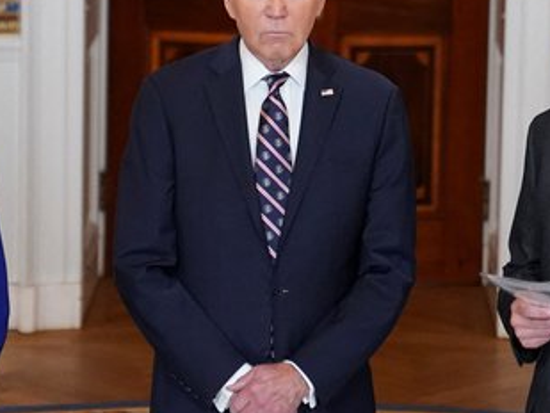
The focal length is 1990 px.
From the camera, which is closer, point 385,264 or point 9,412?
point 385,264

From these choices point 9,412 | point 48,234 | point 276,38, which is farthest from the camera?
point 48,234

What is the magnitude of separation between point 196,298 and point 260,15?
1.69ft

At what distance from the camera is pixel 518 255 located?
3.44m

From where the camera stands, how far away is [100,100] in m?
7.98

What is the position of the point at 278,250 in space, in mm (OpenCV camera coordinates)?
(6, 77, 3501)

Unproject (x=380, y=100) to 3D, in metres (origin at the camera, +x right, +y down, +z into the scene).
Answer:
(0.19, -0.19, 3.59)

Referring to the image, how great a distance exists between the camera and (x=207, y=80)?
11.7 feet

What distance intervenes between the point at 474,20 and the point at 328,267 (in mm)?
4720

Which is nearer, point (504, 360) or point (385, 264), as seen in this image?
point (385, 264)

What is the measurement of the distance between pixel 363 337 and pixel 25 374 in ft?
11.3

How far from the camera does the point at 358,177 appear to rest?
3541 mm

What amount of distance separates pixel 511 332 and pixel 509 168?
402cm

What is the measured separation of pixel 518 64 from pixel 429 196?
122 cm

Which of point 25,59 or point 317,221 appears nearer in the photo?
point 317,221

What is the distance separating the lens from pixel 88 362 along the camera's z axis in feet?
22.7

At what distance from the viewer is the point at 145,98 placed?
11.7ft

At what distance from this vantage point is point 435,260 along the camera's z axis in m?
8.35

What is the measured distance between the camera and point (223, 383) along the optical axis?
3.38 metres

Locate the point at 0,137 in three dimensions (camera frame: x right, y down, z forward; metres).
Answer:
(-1.01, -0.25, 7.33)

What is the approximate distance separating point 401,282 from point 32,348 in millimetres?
3769

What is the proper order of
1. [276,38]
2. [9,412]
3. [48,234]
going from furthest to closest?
[48,234] > [9,412] > [276,38]

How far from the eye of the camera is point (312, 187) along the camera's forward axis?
351 centimetres
